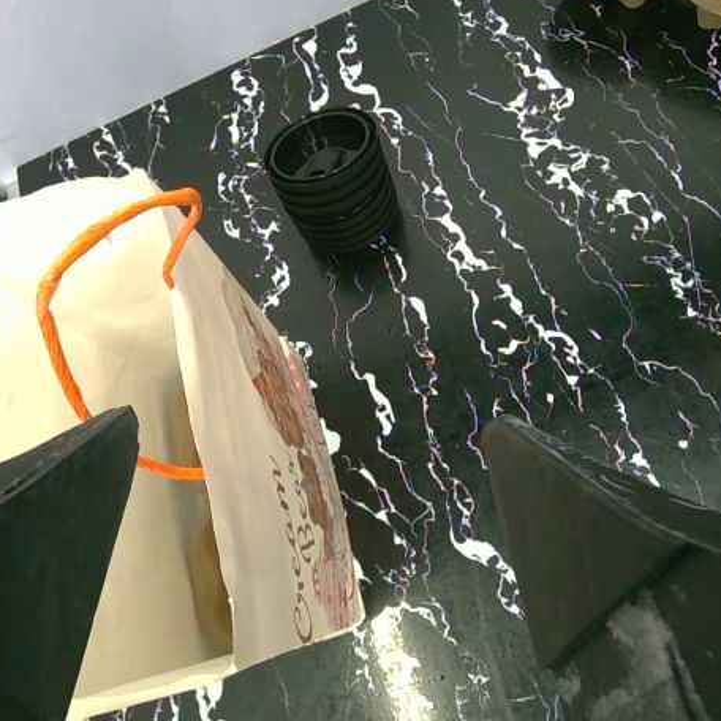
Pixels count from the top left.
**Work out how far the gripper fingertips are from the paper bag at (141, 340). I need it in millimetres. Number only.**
285

